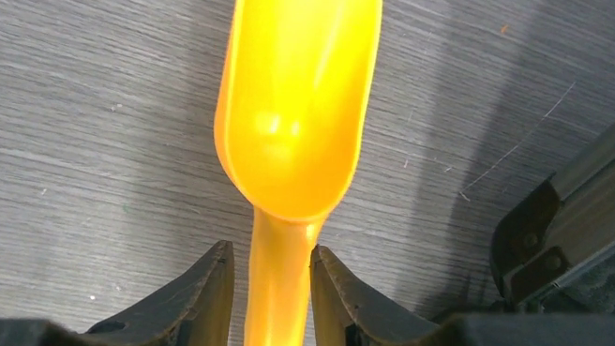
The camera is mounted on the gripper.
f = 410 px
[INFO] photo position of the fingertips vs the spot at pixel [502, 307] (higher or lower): higher
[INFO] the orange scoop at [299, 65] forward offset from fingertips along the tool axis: 0.054 m
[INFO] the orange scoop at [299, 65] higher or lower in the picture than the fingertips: higher
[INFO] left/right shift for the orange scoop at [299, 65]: 0.011 m right
